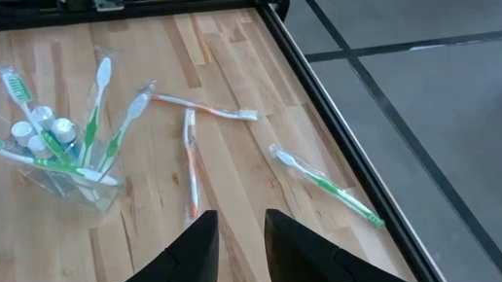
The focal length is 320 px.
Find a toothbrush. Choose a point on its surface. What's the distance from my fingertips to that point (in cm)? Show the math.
Where the fingertips would meet: pixel (247, 227), depth: about 10.9 cm
Toothbrush: pixel (291, 161), depth: about 49.0 cm
Forward = object depth - fingertip depth = 49.0 - 10.9 = 38.1 cm
Right of the fingertips: about 10.4 cm
Down from the fingertips: about -3.6 cm
Total distance = sqrt(forward^2 + right^2 + down^2) = sqrt(38.1^2 + 10.4^2 + (-3.6)^2) = 39.7 cm
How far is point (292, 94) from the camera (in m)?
0.573
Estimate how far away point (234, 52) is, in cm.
61.0
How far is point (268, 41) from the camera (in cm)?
63.7
